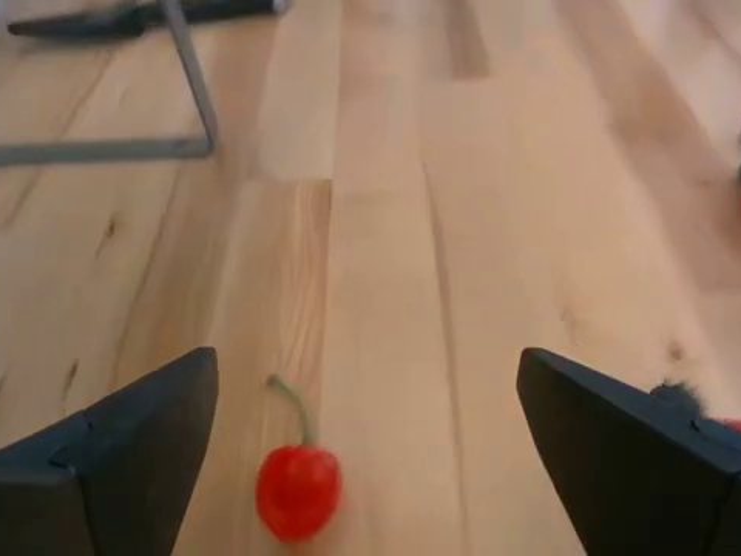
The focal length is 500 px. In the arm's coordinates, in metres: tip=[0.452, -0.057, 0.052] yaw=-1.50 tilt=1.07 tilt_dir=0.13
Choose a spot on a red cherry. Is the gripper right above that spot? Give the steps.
Red cherry: at (297, 493)
Going straight down, the gripper lands at: (386, 471)
Error right in the picture ≈ -0.025 m
Error up in the picture ≈ -0.010 m
Picture right, in the arm's axes = (cos(yaw), sin(yaw)) = (cos(-1.50), sin(-1.50)) = (0.071, -0.997)
Picture up, in the arm's axes = (-sin(yaw), cos(yaw)) = (0.997, 0.071)
Move = error right × picture right + error up × picture up = -0.025 × (0.071, -0.997) + (-0.010) × (0.997, 0.071) = (-0.012, 0.024) m
Goal = tip + move = (0.452, -0.057) + (-0.012, 0.024) = (0.440, -0.033) m
Distance to move = √((-0.012)² + 0.024²) = 0.027 m
Lined up (within 0.02 m)? 0.027 ≥ 0.02, so no
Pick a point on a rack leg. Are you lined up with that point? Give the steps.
Rack leg: at (195, 79)
Going straight down, the gripper lands at: (386, 471)
Error right in the picture ≈ -0.085 m
Error up in the picture ≈ 0.195 m
Picture right, in the arm's axes = (cos(yaw), sin(yaw)) = (cos(-1.50), sin(-1.50)) = (0.071, -0.997)
Picture up, in the arm's axes = (-sin(yaw), cos(yaw)) = (0.997, 0.071)
Move = error right × picture right + error up × picture up = -0.085 × (0.071, -0.997) + 0.195 × (0.997, 0.071) = (0.188, 0.099) m
Goal = tip + move = (0.452, -0.057) + (0.188, 0.099) = (0.640, 0.042) m
Distance to move = √(0.188² + 0.099²) = 0.212 m
Lined up (within 0.02 m)? 0.212 ≥ 0.02, so no
